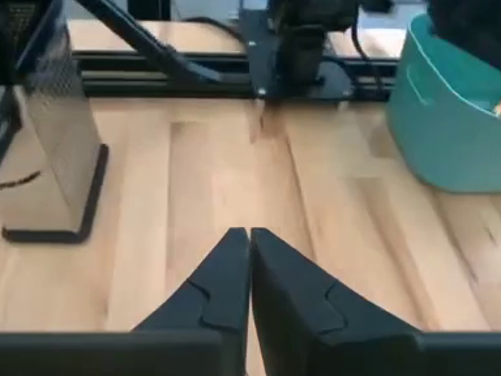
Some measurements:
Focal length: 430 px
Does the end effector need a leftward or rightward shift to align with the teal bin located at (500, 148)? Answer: Confirmed: right.
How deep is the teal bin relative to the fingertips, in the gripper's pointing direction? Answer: The teal bin is 26.6 cm ahead.
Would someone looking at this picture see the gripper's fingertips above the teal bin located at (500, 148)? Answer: No.
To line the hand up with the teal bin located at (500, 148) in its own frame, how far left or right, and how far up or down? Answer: Go 24.6 cm to the right and 5.8 cm down.
